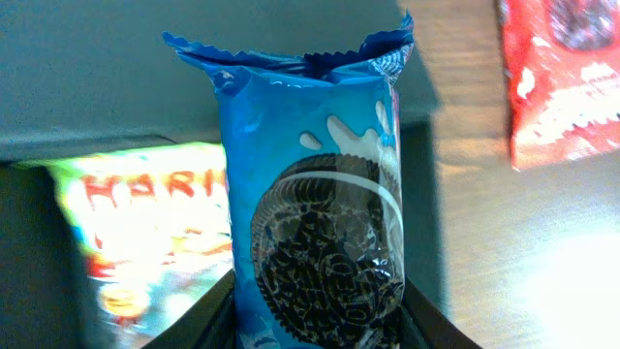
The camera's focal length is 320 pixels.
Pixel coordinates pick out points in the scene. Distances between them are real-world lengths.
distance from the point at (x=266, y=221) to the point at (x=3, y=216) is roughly 146 millimeters
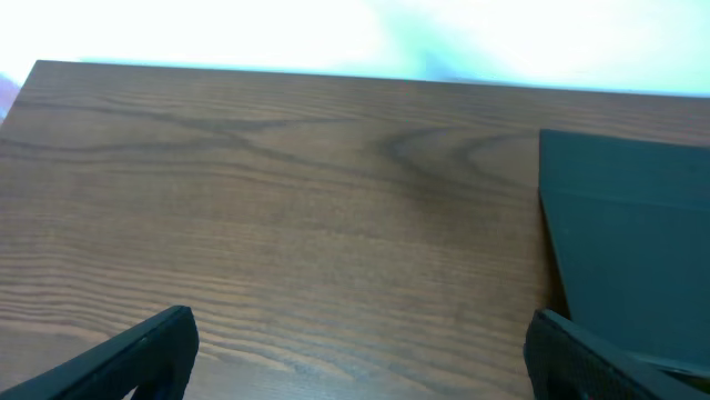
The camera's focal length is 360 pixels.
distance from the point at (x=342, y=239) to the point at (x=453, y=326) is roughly 144 millimeters
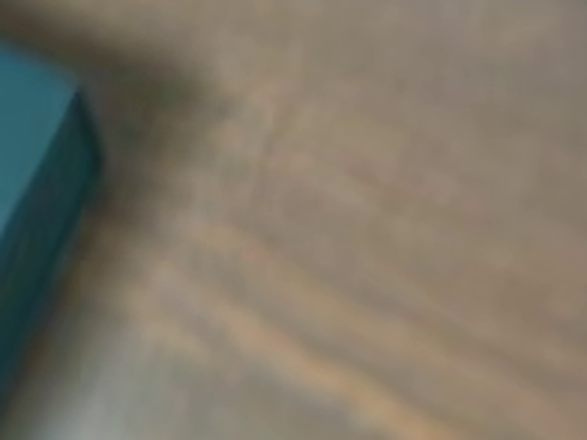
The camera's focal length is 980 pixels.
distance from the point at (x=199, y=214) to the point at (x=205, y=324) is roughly 44 millimeters
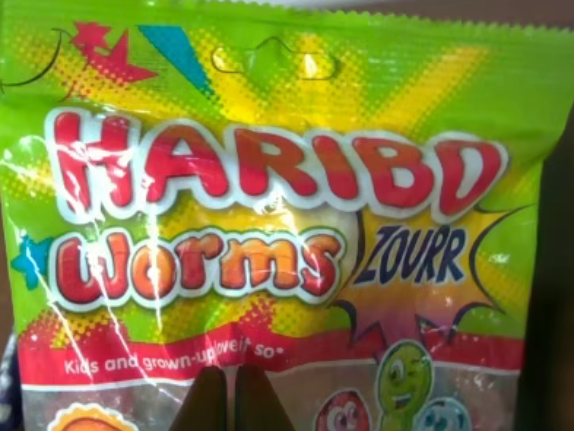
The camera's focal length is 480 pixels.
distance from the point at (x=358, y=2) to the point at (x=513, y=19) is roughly 137 millimeters
